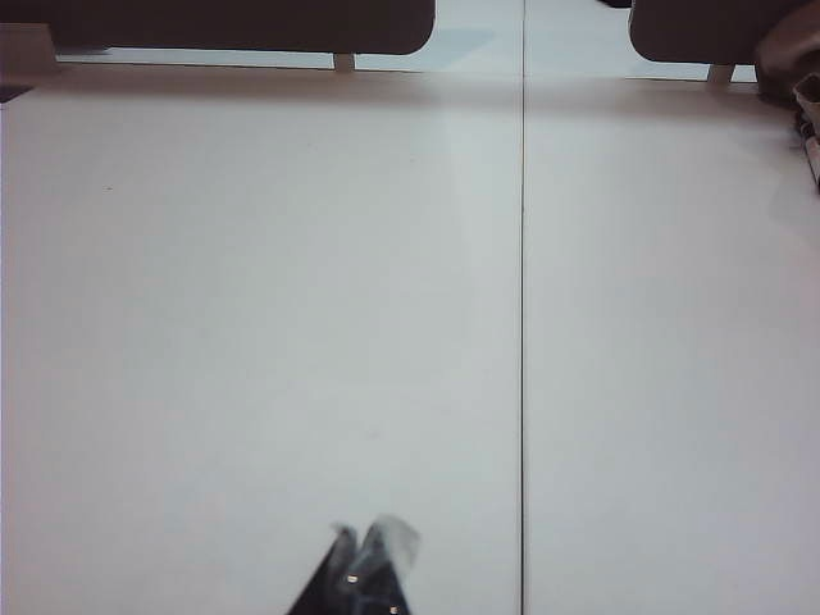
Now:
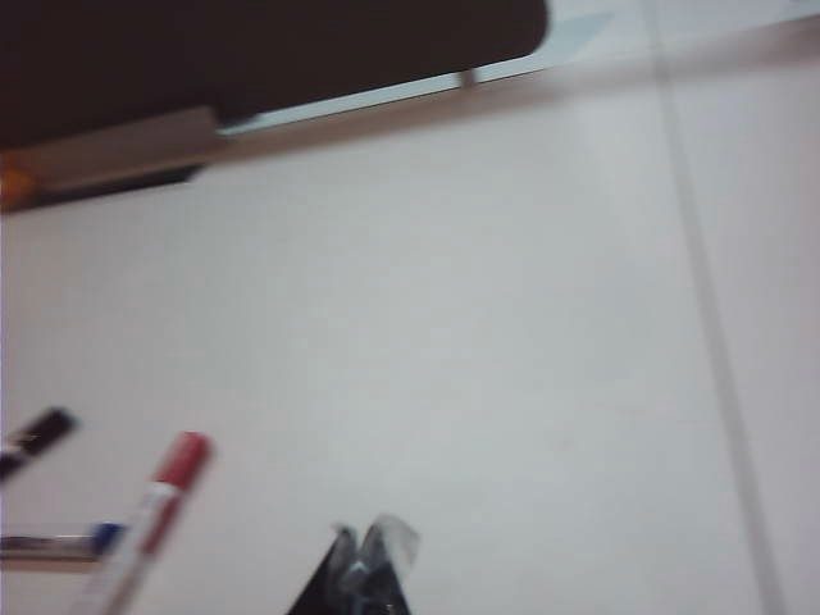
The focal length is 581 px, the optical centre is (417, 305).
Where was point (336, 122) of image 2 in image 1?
[196, 74]
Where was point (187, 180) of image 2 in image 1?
[7, 103]
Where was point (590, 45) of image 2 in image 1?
[463, 59]
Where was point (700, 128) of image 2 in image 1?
[547, 160]
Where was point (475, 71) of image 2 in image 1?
[356, 57]
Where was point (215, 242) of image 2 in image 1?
[32, 180]
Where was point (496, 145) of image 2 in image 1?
[363, 136]
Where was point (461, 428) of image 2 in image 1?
[291, 415]
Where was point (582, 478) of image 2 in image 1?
[402, 472]
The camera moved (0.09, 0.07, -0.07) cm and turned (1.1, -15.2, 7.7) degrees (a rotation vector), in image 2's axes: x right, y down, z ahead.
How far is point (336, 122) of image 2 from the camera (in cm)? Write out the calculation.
In image 1: (196, 74)
Lens distortion: small
Without the rotation = (196, 74) rotated by (-1.1, 15.2, -7.7) degrees = (335, 121)
Disparity in x = 335 - 336 = -1 px, too small to triangulate
Depth ≈ 71.4 cm
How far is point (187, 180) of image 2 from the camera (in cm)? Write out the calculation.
In image 1: (7, 103)
Lens distortion: small
Without the rotation = (7, 103) rotated by (-1.1, 15.2, -7.7) degrees = (188, 181)
Disparity in x = 188 - 187 = 1 px, too small to triangulate
Depth ≈ 69.4 cm
